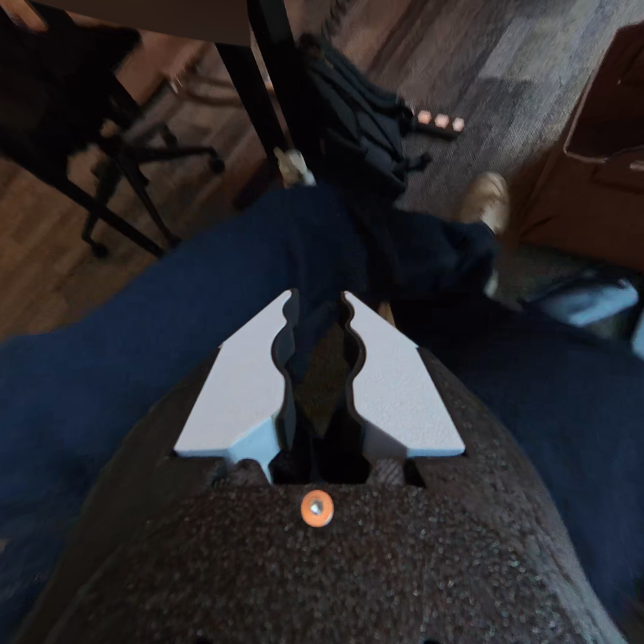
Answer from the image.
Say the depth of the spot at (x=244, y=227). Somewhere near 19.2cm.
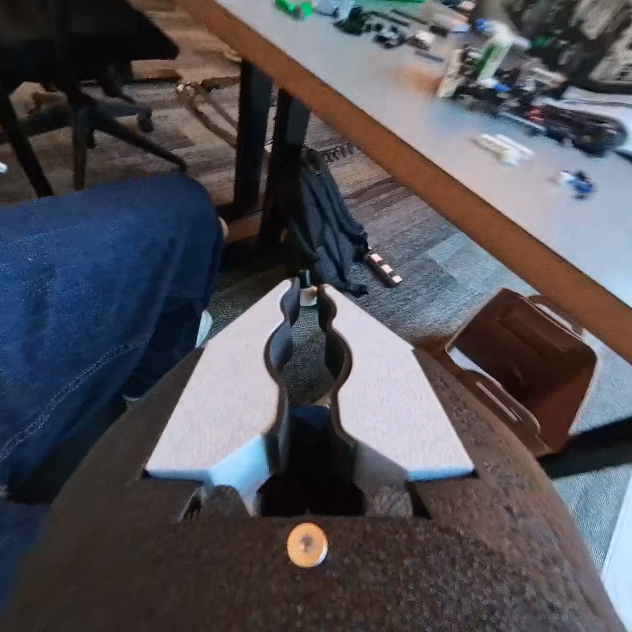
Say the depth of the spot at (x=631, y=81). Somewhere near 50.4cm.
